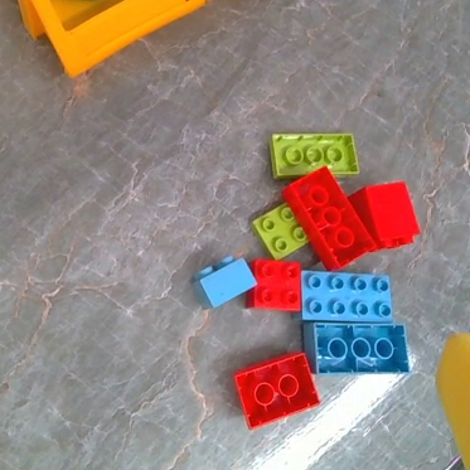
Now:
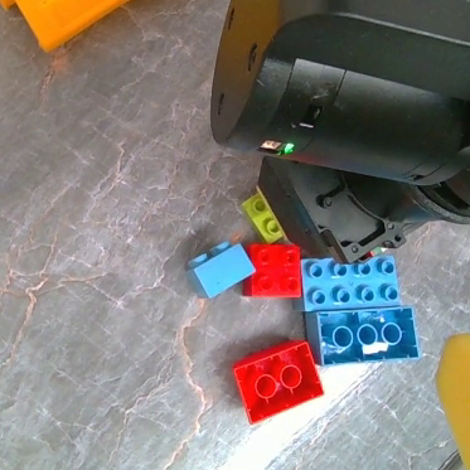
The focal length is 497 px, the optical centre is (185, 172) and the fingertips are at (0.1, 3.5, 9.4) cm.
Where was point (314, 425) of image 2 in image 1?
[310, 435]
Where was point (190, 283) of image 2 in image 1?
[196, 295]
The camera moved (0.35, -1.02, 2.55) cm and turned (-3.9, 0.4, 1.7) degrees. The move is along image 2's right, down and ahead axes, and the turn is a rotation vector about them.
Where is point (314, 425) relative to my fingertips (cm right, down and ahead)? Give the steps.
In image 1: (310, 435)
Lens distortion: small
Without the rotation = (310, 435) rotated by (3.9, -0.4, -1.7) degrees = (309, 389)
Shift in y = 389 − 425 = -36 px
Pixels from centre = 389 − 172 = 217 px
Depth = (focal length × move down − pixels from centre × move ahead) / shift = (497 × (-1.02) − 217 × 2.55) / (-36) = (-506.94 − 553.35) / (-36) = -1060.29 / (-36) = 29.5 cm
Right of the camera ≈ 7.7 cm
Down from the camera ≈ 15.2 cm
From the fingertips = (right, down, depth) − fingertips = (7.7, 15.2, 29.5) − (0.1, 3.5, 9.4) = (7.6, 11.7, 20.1) cm
Between the fingers? no
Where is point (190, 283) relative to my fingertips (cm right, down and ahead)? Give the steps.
In image 1: (196, 295)
Lens distortion: small
Without the rotation = (196, 295) rotated by (3.9, -0.4, -1.7) degrees = (195, 259)
Shift in y = 259 − 283 = -24 px
Pixels from centre = 259 − 172 = 87 px
Depth = (focal length × move down − pixels from centre × move ahead) / shift = (497 × (-1.02) − 87 × 2.55) / (-24) = (-506.94 − 221.85) / (-24) = -728.79 / (-24) = 30.4 cm
Right of the camera = (x − centre x) × depth / focal length = (190 − 185) × 30.4 / 497 = 0.3 cm
Down from the camera = (y − centre y) × depth / focal length = (283 − 172) × 30.4 / 497 = 6.8 cm
From the fingertips = (right, down, depth) − fingertips = (0.3, 6.8, 30.4) − (0.1, 3.5, 9.4) = (0.2, 3.3, 21.0) cm
Between the fingers? no
